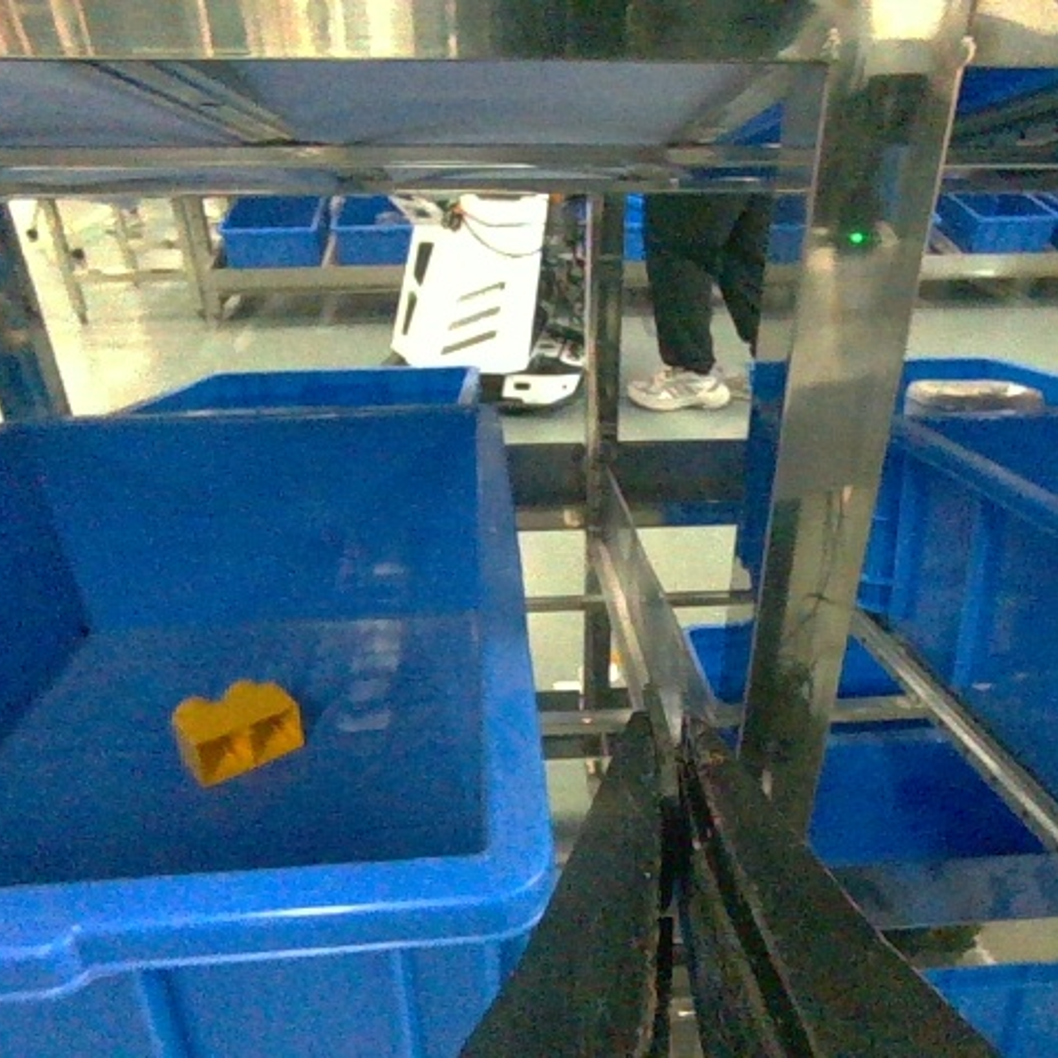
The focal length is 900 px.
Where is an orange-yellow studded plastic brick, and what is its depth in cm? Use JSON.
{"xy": [230, 737], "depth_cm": 52.4}
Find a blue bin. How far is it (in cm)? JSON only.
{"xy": [73, 574], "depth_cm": 66.8}
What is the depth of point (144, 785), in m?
0.533
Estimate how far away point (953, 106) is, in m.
0.249
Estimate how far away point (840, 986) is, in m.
0.066
